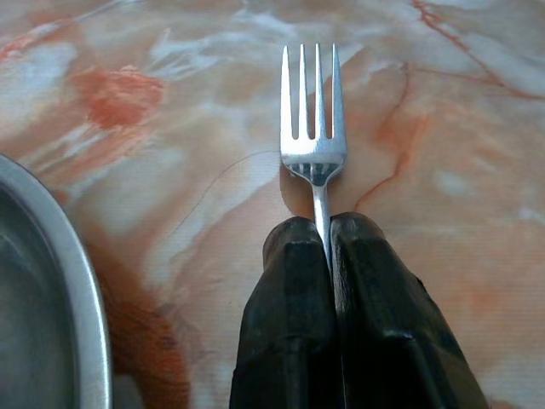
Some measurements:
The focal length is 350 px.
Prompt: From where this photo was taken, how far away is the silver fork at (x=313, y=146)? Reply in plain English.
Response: About 130 mm.

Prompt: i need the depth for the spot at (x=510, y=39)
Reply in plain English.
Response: Depth: 170 mm.

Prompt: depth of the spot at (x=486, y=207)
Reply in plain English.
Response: Looks like 119 mm.

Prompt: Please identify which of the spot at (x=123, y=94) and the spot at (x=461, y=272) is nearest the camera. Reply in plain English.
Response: It looks like the spot at (x=461, y=272) is nearer.

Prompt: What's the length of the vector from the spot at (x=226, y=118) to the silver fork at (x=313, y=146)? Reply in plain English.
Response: I'd say 41 mm.

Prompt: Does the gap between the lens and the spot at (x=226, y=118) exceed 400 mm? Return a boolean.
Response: False

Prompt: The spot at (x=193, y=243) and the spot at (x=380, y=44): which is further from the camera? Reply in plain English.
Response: The spot at (x=380, y=44).

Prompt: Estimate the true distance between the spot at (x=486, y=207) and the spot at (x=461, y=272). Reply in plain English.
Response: Looks like 30 mm.

